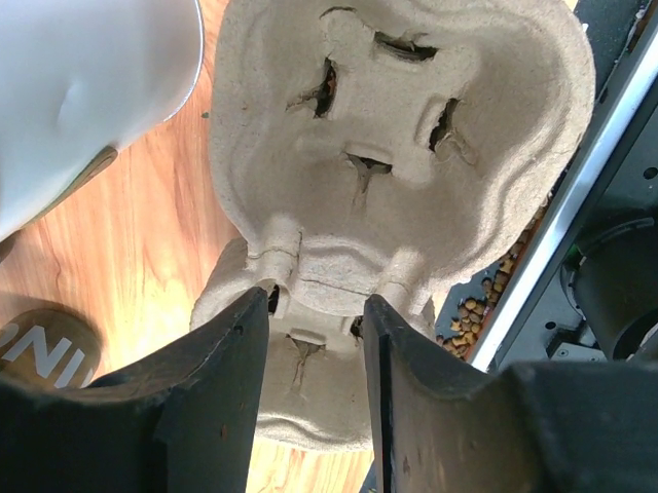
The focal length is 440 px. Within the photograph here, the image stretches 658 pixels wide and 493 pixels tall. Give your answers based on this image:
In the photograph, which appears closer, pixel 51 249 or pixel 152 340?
pixel 51 249

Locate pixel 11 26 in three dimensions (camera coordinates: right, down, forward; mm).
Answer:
(-71, -49, 98)

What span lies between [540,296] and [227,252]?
0.587 ft

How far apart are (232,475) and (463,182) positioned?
11.7 cm

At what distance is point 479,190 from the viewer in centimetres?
14.6

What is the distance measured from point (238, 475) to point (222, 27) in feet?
0.38

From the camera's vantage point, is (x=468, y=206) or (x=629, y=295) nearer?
(x=468, y=206)

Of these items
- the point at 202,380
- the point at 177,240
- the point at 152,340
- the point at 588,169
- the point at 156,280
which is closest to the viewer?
the point at 202,380

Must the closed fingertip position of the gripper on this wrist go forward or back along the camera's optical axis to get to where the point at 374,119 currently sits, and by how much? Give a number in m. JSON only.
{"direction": "forward", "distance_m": 0.021}

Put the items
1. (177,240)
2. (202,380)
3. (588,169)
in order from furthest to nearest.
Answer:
(177,240) > (588,169) > (202,380)

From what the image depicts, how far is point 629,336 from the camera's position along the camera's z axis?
0.611ft

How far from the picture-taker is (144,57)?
0.15 metres

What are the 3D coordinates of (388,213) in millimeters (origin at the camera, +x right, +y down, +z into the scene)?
(23, -13, 170)

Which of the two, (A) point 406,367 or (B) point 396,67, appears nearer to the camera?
(A) point 406,367

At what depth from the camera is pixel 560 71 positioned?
0.386ft

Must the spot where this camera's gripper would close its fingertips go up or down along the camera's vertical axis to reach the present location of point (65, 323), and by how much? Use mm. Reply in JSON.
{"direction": "down", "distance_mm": 36}

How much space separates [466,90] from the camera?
0.16m

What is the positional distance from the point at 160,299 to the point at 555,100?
0.26 m

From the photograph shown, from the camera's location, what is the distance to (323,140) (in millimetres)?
176

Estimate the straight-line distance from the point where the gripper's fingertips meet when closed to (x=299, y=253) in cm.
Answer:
2.3

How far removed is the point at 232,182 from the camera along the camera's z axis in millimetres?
147

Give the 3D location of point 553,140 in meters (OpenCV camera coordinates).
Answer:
(0.066, -0.031, 0.128)

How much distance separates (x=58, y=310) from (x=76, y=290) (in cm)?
3.0

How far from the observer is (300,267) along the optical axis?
0.539 ft

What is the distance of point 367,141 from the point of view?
0.575 feet

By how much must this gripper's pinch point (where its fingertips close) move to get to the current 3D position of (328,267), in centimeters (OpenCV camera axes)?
(0.5, -1.0, 1.1)

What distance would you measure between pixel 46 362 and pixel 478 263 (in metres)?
0.27
